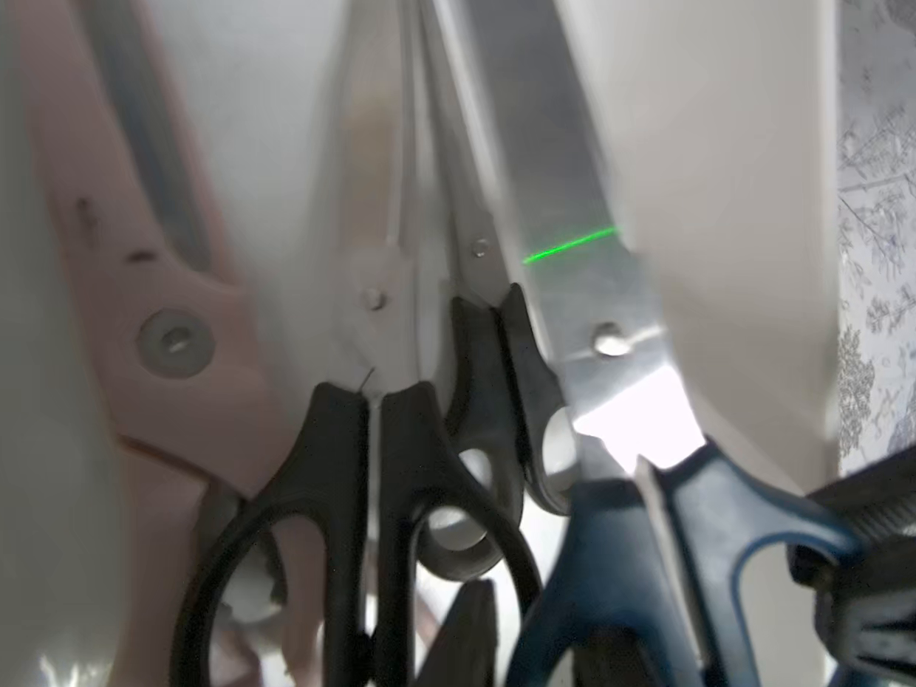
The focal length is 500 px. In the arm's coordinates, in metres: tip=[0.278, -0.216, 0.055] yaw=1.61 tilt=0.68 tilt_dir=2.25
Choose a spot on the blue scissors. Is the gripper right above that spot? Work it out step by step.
Blue scissors: pixel (614, 560)
Where the gripper would land: (440, 510)
Error right in the picture ≈ -0.003 m
Error up in the picture ≈ 0.020 m, ignoring height (the point only appears below the landing spot because of the viewpoint)
Picture right, in the arm's axes = (cos(yaw), sin(yaw)) = (cos(1.61), sin(1.61)) = (-0.039, 0.999)
Picture up, in the arm's axes = (-sin(yaw), cos(yaw)) = (-0.999, -0.039)
Move = error right × picture right + error up × picture up = -0.003 × (-0.039, 0.999) + 0.020 × (-0.999, -0.039) = (-0.020, -0.004) m
Goal = tip + move = (0.278, -0.216) + (-0.020, -0.004) = (0.258, -0.220) m
Length of the move = √((-0.020)² + (-0.004)²) = 0.02040 m
Lined up (within 0.02 m)? 0.02040 ≥ 0.02, so no
